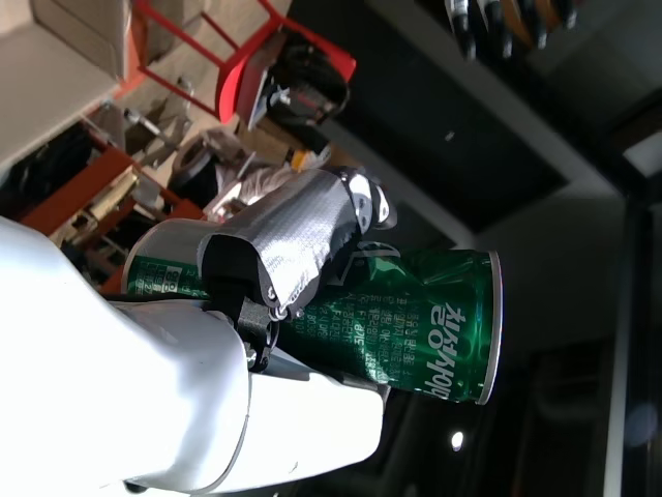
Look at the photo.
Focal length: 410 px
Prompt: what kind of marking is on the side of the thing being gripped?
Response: white korean lettering

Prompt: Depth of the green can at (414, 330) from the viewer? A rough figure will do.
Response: around 12 cm

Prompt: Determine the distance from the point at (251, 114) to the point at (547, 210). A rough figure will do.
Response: around 219 cm

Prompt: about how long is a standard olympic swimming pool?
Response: 50 metres

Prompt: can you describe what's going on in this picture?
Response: a robot gripper with white and silver parts is holding a dented green drink can. the view is tilted, with a red chair and a cluttered room in the background. the right side is mostly dark.

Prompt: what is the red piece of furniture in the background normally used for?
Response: sitting on

